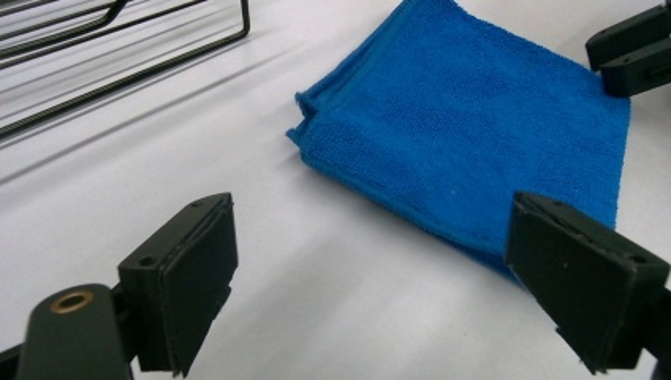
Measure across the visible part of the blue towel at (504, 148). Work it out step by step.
Physical size ≈ 16.5 cm
Edges: (345, 60), (614, 210)
Apparent size = √((614 − 345)² + (210 − 60)²) = 308 px
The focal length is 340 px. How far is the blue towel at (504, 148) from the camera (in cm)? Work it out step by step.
Depth = focal length × physical size ÷ apparent size = 340 × 16.5 ÷ 308 = 18.2 cm
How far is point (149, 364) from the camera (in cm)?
6.6
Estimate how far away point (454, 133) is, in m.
0.186
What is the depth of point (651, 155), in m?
0.198
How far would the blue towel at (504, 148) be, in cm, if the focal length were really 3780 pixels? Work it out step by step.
Depth = focal length × physical size ÷ apparent size = 3780 × 16.5 ÷ 308 = 202.5 cm
